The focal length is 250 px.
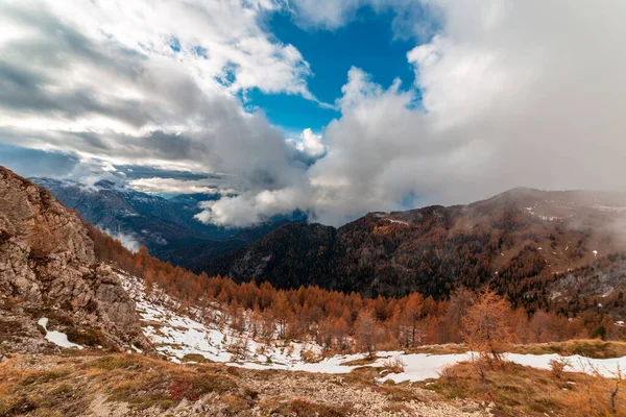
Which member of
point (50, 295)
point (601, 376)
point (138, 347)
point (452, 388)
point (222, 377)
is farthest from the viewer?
point (138, 347)

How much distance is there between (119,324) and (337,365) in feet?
142

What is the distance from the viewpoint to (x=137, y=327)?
39344 millimetres

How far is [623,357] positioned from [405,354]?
28.4m

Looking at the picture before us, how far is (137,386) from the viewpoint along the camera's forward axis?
1652 cm

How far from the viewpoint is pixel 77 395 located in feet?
49.9

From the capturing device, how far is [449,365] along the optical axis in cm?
3341

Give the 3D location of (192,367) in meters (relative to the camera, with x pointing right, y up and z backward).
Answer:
(-11.19, -14.78, -22.88)

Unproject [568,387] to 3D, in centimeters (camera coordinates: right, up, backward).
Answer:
(2353, -1650, -2272)

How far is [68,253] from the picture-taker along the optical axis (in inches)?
1423

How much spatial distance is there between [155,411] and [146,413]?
0.48 meters

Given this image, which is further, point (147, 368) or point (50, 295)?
point (50, 295)

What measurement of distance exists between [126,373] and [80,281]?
2433 centimetres

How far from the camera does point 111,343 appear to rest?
28.9 meters

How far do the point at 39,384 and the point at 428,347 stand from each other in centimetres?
5784

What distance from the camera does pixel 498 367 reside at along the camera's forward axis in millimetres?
29250

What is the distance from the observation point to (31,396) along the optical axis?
14.6 metres

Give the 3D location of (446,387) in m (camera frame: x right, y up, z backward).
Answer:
(13.74, -18.48, -25.44)

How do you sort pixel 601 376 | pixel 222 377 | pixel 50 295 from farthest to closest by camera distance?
pixel 50 295 → pixel 222 377 → pixel 601 376

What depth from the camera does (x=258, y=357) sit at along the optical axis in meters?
72.4

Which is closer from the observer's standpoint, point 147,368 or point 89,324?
point 147,368

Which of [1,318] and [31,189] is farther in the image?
[31,189]

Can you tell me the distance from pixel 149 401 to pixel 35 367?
36.8 ft
